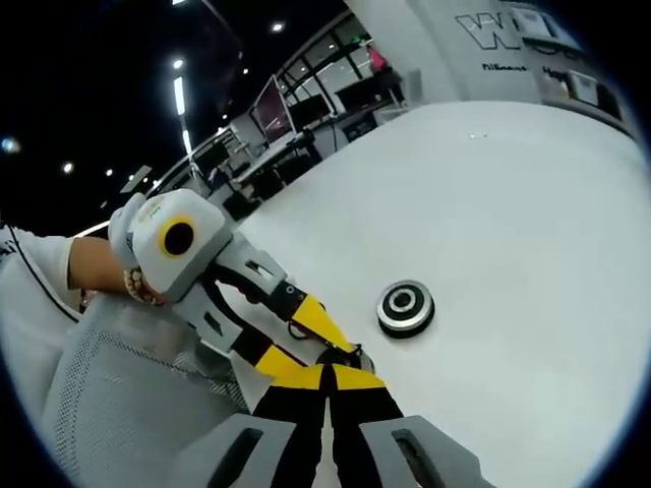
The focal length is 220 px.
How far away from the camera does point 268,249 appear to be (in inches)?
14.07

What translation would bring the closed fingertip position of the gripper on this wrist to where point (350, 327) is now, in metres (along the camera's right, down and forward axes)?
(0.014, -0.005, 0.049)

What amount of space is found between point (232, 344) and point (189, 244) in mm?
73

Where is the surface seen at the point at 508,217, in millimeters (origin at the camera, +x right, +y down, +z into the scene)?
(186, -44, 163)

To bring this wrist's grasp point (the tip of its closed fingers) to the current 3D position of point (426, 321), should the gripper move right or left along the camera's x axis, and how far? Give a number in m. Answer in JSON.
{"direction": "right", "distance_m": 0.064}

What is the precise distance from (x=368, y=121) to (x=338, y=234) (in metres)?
2.148

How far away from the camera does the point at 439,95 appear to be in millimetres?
1391

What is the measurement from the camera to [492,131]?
310mm

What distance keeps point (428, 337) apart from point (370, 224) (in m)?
0.167

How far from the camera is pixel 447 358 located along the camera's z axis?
117mm

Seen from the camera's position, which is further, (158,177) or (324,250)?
(158,177)

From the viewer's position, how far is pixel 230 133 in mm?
3987

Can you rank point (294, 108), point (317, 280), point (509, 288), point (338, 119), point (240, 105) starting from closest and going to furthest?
point (509, 288), point (317, 280), point (338, 119), point (294, 108), point (240, 105)

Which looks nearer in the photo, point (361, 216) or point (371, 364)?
point (371, 364)

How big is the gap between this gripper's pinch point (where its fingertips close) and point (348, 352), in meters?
0.010

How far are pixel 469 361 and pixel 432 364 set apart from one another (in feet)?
0.084

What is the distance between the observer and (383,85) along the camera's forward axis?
1792 mm

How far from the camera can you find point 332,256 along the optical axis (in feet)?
0.845

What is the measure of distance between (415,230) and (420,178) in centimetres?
12.8

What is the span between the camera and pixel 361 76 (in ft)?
8.287

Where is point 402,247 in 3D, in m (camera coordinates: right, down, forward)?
(0.075, -0.012, 0.212)

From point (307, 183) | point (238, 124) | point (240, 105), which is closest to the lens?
point (307, 183)

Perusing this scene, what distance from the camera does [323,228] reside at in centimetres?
31.7

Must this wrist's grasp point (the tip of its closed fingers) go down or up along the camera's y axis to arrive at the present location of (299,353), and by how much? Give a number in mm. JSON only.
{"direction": "down", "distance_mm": 22}

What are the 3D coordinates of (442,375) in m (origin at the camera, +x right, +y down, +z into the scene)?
(0.074, 0.075, 0.110)

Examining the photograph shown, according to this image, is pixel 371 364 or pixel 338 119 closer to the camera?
pixel 371 364

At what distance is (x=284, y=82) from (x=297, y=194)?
469.5 centimetres
